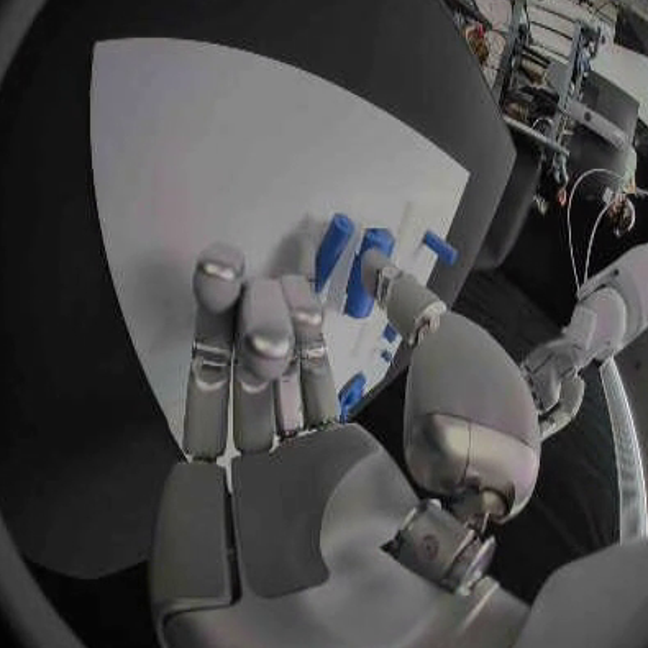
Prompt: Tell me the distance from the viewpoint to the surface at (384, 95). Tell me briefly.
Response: 11.6 centimeters from the camera.

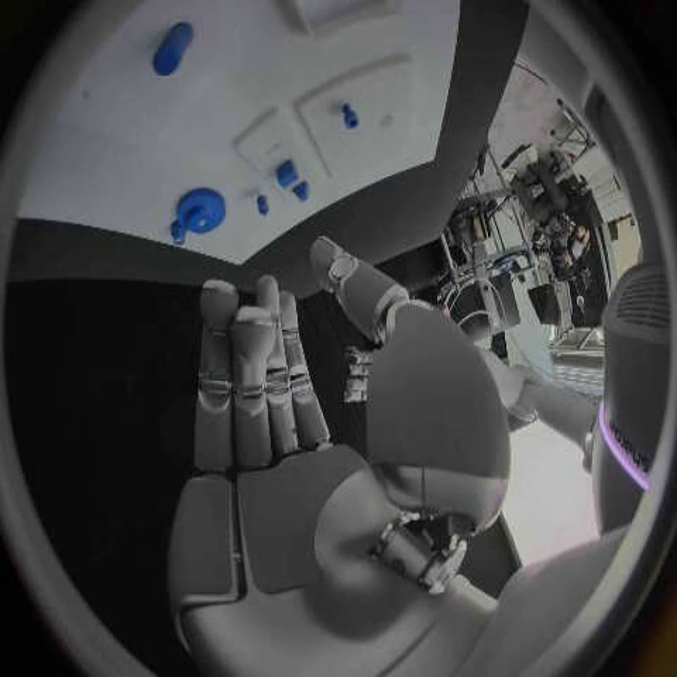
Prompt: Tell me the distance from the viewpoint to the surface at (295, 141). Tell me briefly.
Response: 15.4 centimeters from the camera.

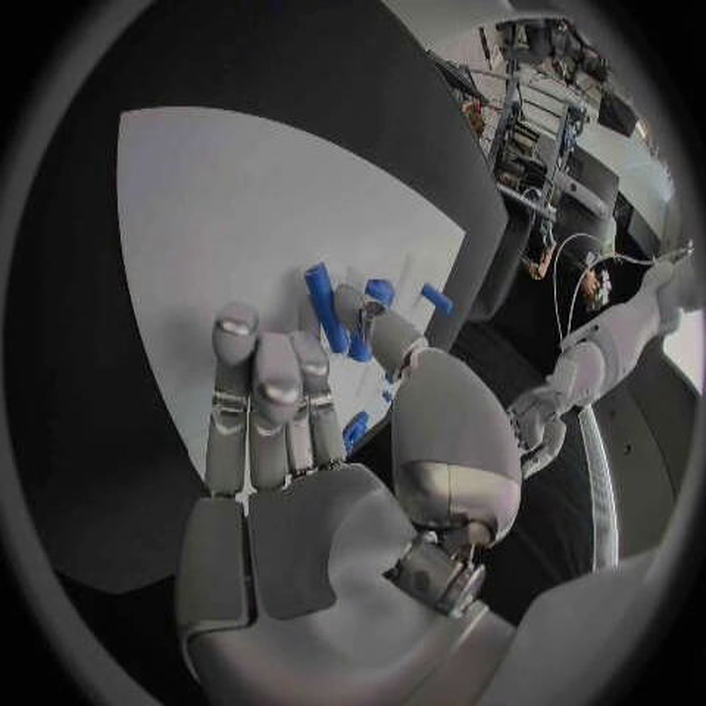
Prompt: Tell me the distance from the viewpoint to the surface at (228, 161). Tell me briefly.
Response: 6.8 centimeters from the camera.

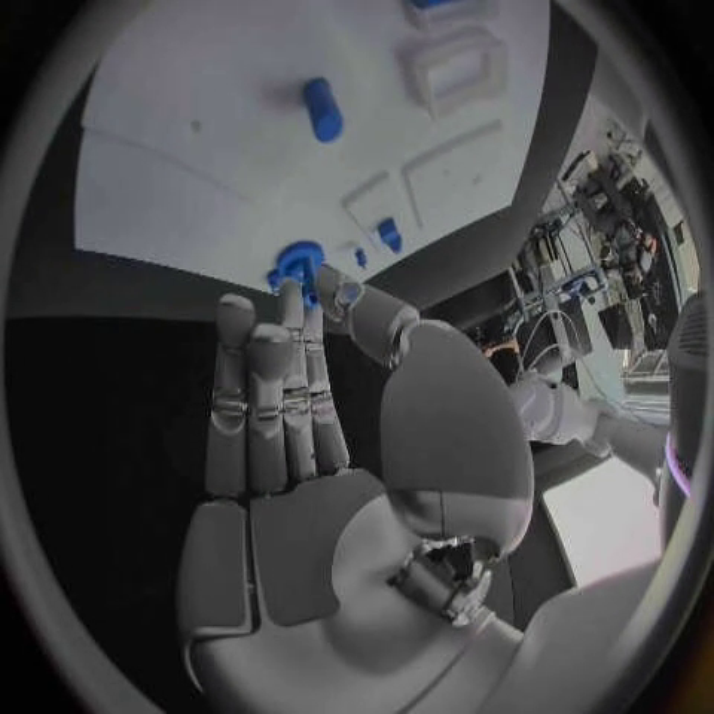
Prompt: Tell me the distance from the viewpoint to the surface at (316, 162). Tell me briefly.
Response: 13.2 centimeters from the camera.

